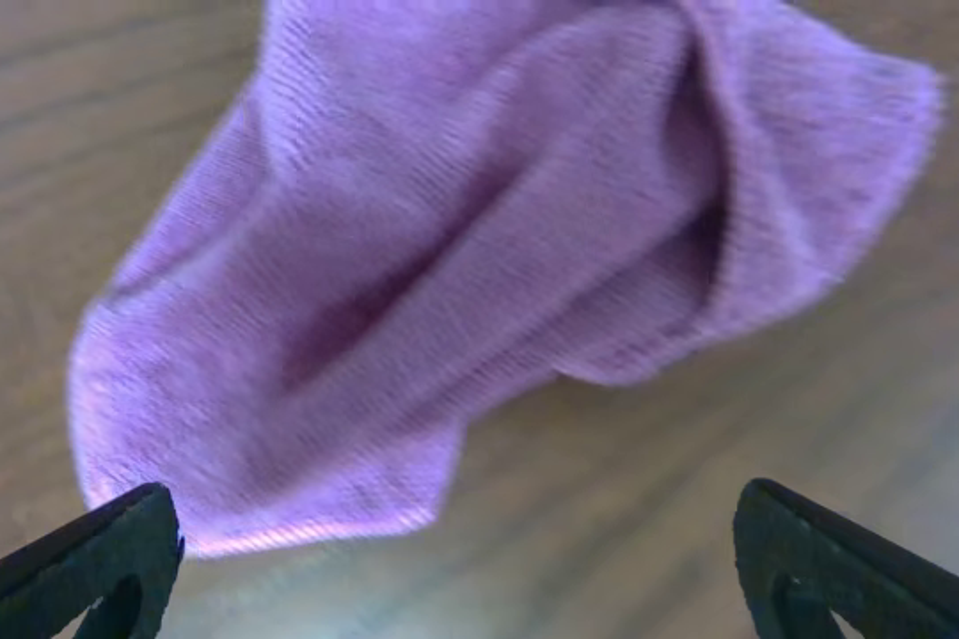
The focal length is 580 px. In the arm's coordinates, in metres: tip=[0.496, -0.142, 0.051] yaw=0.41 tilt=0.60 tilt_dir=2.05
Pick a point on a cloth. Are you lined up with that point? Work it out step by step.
Cloth: pixel (489, 249)
Going straight down, the gripper lands at: (458, 486)
Gap right in the image: about 0.008 m
Gap up in the image: about 0.050 m
Image right, in the arm's axes = (cos(yaw), sin(yaw)) = (cos(0.41), sin(0.41)) = (0.917, 0.399)
Image up, in the arm's axes = (-sin(yaw), cos(yaw)) = (-0.399, 0.917)
Move = gap right * image right + gap up * image up = 0.008 * (0.917, 0.399) + 0.050 * (-0.399, 0.917) = (-0.013, 0.049) m
New position = tip + move = (0.496, -0.142) + (-0.013, 0.049) = (0.483, -0.093) m
Length of the move = sqrt((-0.013)^2 + 0.049^2) = 0.051 m
Lined up (within 0.02 m)? 0.051 >= 0.02, so no
